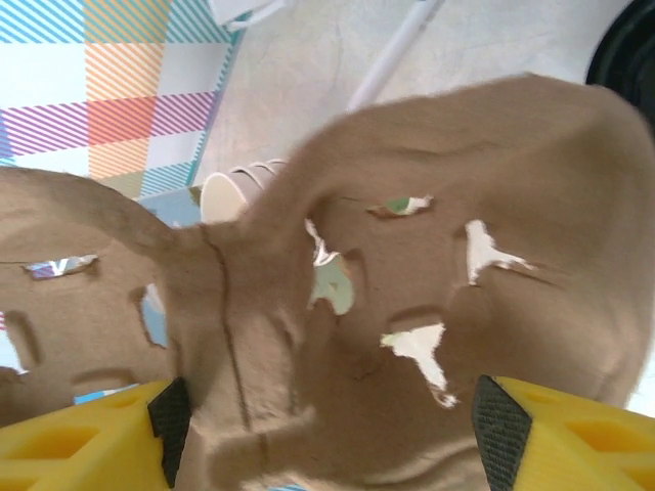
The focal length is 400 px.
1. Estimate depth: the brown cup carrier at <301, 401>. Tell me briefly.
10.0 centimetres from the camera.
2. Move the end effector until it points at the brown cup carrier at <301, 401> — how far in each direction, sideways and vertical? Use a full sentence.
Move 0.7 centimetres to the left and 0.6 centimetres down to align with the brown cup carrier at <301, 401>.
